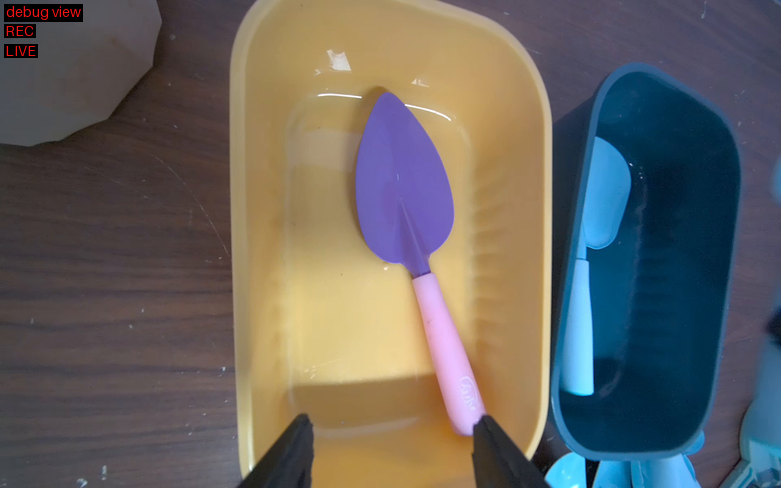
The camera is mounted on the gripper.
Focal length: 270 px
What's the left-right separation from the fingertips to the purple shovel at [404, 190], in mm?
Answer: 10 millimetres to the right
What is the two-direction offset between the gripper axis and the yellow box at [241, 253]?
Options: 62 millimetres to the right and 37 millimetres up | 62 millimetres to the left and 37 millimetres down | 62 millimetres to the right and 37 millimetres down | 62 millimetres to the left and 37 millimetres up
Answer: 62 millimetres to the left and 37 millimetres up
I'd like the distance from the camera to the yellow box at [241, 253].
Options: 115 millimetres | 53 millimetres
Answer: 115 millimetres
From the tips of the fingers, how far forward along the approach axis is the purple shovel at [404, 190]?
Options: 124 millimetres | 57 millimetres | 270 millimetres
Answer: 124 millimetres
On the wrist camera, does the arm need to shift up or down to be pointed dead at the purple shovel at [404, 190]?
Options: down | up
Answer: up
